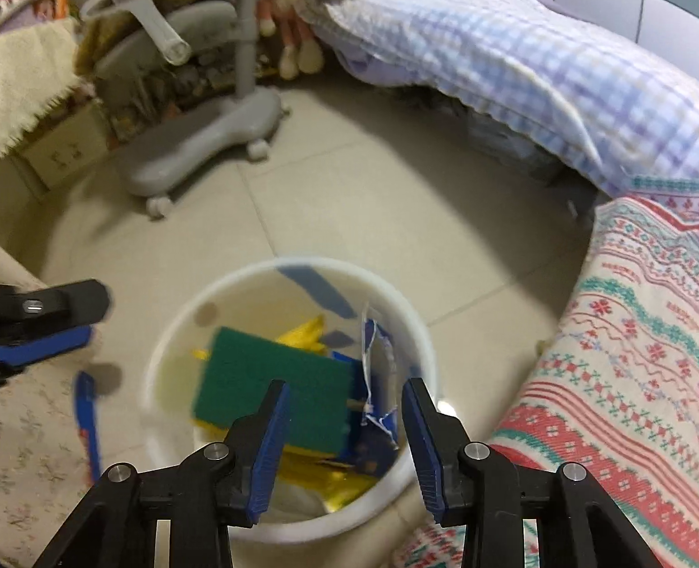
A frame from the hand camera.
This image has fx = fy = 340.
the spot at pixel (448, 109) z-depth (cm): 97.0
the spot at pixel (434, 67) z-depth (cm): 59.9
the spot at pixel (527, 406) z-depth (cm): 15.9
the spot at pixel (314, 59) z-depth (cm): 116.5
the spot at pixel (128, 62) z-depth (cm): 54.4
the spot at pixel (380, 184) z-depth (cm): 82.8
